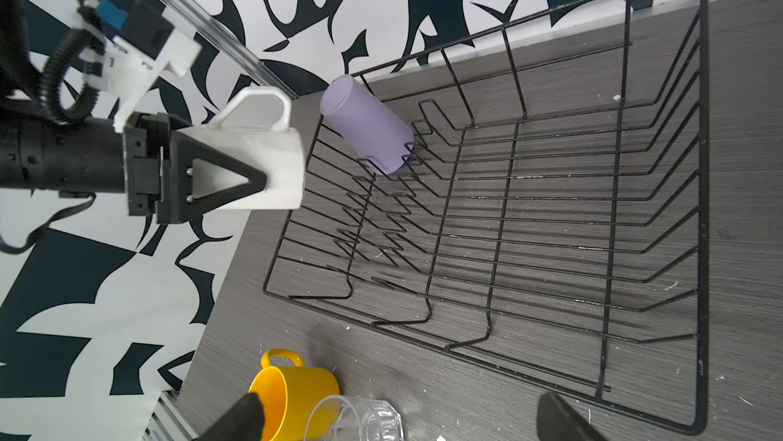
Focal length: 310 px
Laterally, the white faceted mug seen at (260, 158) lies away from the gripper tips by 0.137 m left.
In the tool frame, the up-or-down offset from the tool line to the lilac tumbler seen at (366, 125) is 0.016 m up.
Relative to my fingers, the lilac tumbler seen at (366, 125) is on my left.
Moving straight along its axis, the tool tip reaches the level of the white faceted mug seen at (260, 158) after 0.225 m.
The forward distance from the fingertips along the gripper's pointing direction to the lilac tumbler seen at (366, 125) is 0.360 m.
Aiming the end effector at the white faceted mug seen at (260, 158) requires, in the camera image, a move up.
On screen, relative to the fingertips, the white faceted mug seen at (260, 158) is higher.
